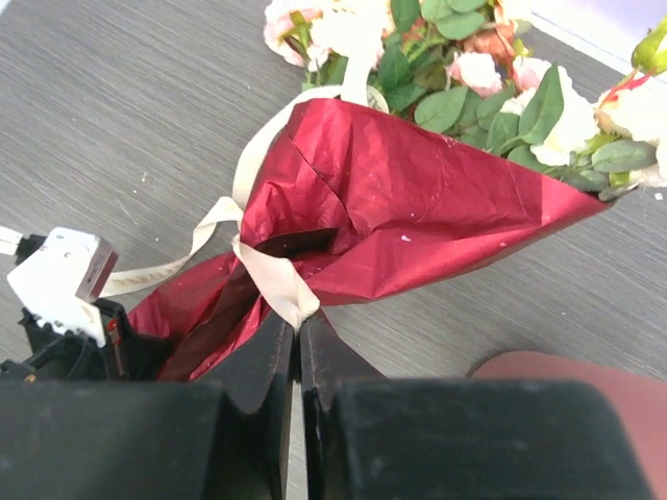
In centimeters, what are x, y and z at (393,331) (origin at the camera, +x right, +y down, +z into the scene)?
(5.8, 8.0, 44.3)

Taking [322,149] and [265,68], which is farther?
[265,68]

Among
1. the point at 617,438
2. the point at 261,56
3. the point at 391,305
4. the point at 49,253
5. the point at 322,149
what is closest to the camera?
the point at 617,438

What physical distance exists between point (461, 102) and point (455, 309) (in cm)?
19.4

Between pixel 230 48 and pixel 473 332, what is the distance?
1.277ft

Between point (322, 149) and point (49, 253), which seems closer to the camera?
point (322, 149)

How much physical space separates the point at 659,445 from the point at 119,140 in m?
0.489

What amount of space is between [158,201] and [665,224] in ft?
1.699

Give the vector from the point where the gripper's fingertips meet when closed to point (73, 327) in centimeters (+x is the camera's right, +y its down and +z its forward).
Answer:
(-15.9, 3.2, 13.7)

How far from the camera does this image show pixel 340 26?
394mm

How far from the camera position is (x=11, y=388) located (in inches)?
1.26

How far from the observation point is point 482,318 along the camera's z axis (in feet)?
1.479

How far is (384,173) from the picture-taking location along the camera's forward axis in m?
0.221

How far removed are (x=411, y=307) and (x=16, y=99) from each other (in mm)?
465

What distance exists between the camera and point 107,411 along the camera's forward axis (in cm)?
3.2

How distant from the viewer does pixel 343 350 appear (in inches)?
3.88

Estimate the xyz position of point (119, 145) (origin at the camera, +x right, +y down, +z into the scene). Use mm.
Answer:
(-222, -109, 454)

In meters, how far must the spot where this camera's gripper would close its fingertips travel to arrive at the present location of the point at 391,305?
0.310

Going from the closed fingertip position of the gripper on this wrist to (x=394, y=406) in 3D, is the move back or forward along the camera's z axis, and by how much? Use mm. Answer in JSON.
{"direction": "back", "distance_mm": 115}

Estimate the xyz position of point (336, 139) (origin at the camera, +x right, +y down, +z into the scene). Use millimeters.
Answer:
(1, -55, 227)

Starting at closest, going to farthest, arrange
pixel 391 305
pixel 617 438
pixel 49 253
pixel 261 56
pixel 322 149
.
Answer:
pixel 617 438
pixel 322 149
pixel 49 253
pixel 391 305
pixel 261 56

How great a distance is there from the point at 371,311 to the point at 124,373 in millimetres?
231

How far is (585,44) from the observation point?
0.511m

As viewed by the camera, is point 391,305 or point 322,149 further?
point 391,305

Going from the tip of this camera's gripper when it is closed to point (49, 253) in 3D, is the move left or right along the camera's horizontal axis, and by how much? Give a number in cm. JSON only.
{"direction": "left", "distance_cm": 16.1}

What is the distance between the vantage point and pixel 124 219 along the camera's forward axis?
44.1 cm

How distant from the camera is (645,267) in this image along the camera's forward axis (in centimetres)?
47.1
